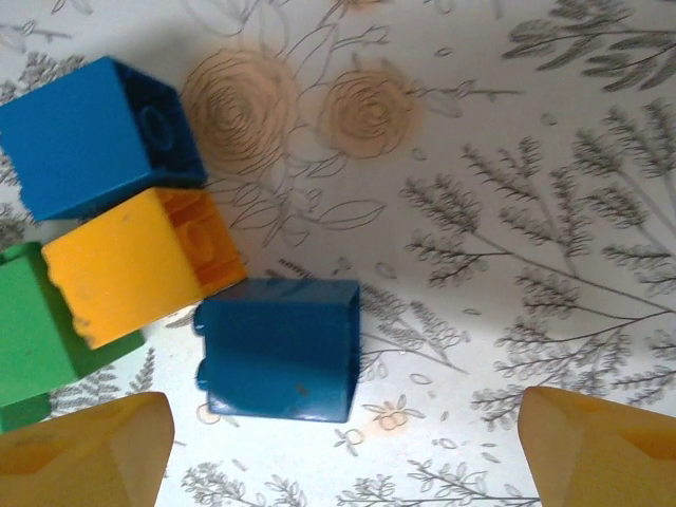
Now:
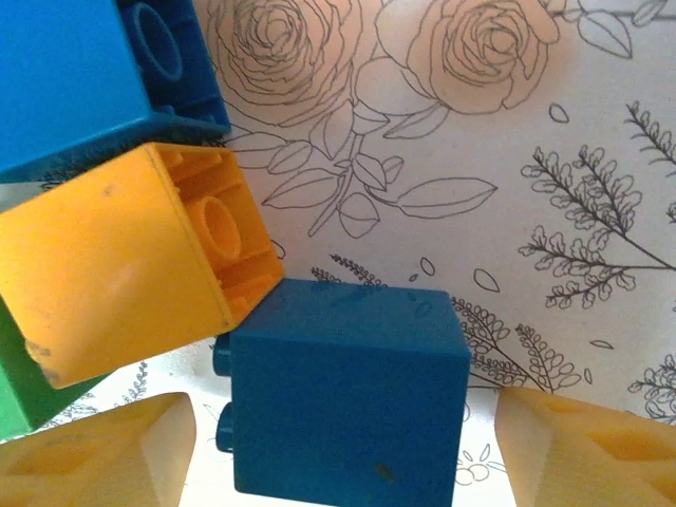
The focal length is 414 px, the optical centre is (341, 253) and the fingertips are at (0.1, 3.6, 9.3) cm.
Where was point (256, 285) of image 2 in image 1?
[224, 279]
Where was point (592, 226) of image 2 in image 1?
[451, 228]
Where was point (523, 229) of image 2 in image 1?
[406, 233]
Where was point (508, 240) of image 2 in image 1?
[397, 241]
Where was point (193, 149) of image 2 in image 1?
[181, 191]
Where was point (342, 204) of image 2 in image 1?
[283, 223]
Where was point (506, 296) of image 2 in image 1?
[401, 281]
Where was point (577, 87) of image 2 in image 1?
[428, 136]
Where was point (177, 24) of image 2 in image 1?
[171, 115]
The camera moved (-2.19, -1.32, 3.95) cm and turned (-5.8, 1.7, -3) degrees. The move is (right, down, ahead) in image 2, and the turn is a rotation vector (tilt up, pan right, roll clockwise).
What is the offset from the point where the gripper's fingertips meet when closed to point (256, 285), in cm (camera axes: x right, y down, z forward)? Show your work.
Match in image 1: (224, 279)
Lens distortion: small
Without the rotation = (224, 279) rotated by (5.8, -1.7, 3) degrees = (211, 231)
Shift in y = 231 - 285 = -54 px
Pixels from centre = 231 - 253 = -22 px
Depth = (focal length * move down - pixels from centre * move ahead) / shift = (414 * (-1.32) - (-22) * 3.95) / (-54) = (-546.48 - (-86.9)) / (-54) = -459.58 / (-54) = 8.5 cm
Right of the camera = (x - centre x) * depth / focal length = (256 - 341) * 8.5 / 414 = -1.7 cm
Down from the camera = (y - centre y) * depth / focal length = (285 - 253) * 8.5 / 414 = 0.7 cm
Offset = (right, down, depth) - fingertips = (-1.7, 0.7, 8.5) - (0.1, 3.6, 9.3) = (-1.8, -2.9, -0.8) cm
If I closed now, would that point be between the fingertips? no
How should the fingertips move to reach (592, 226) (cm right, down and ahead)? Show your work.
Match in image 1: (451, 228)
Lens distortion: small
Without the rotation = (451, 228) rotated by (5.8, -1.7, 3) degrees = (441, 191)
Shift in x = 441 - 592 = -151 px
Pixels from centre = 441 - 341 = 100 px
Depth = (focal length * move right - pixels from centre * move ahead) / shift = (414 * (-2.19) - 100 * 3.95) / (-151) = (-906.66 - 395) / (-151) = -1301.66 / (-151) = 8.6 cm
Right of the camera = (x - centre x) * depth / focal length = (592 - 341) * 8.6 / 414 = 5.2 cm
Down from the camera = (y - centre y) * depth / focal length = (226 - 253) * 8.6 / 414 = -0.6 cm
Offset = (right, down, depth) - fingertips = (5.2, -0.6, 8.6) - (0.1, 3.6, 9.3) = (5.1, -4.2, -0.7) cm
If I closed now, would that point be between the fingertips? no
